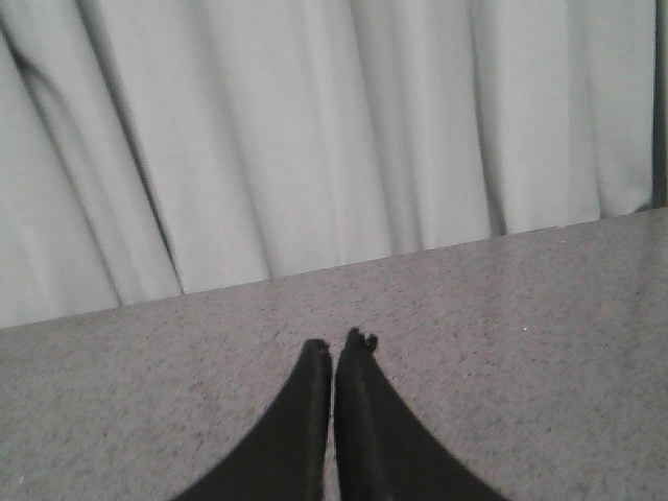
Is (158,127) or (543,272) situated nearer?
(158,127)

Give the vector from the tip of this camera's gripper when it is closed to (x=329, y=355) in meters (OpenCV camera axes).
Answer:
(-0.001, -0.008, -0.014)

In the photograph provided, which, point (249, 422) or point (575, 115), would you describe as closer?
point (249, 422)

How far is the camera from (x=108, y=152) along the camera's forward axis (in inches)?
20.61

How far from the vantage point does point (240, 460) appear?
0.226ft

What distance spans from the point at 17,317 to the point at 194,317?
0.208 m

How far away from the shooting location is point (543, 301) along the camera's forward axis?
0.517m

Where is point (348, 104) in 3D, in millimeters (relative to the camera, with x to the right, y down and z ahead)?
(14, -133, 548)

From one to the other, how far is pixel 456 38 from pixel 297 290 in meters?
0.329

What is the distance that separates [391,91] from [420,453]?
1.788ft

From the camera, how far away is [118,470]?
375 millimetres

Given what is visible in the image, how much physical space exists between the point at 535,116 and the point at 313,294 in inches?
13.18

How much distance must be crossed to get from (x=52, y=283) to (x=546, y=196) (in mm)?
593

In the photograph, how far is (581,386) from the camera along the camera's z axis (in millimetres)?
402

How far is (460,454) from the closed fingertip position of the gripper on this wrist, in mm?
280

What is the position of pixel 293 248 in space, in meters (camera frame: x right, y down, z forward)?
(-0.050, 0.023, 0.629)

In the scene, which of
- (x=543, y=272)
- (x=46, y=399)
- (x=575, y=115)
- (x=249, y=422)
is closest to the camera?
(x=249, y=422)

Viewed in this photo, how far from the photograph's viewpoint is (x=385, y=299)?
1.810ft

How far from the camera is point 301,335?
50.6cm

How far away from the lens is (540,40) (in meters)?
0.576

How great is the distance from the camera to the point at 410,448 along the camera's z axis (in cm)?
7.3

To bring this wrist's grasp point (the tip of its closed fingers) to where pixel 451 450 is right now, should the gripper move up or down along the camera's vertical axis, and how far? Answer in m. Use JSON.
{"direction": "down", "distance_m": 0.119}

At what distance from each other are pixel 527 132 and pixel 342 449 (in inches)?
23.29

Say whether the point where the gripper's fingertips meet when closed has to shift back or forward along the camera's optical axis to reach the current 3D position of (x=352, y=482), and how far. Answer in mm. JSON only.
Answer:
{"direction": "back", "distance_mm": 35}

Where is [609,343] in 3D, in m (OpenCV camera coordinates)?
(0.236, 0.098, 0.446)

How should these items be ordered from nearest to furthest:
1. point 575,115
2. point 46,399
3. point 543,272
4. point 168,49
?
point 46,399, point 168,49, point 543,272, point 575,115
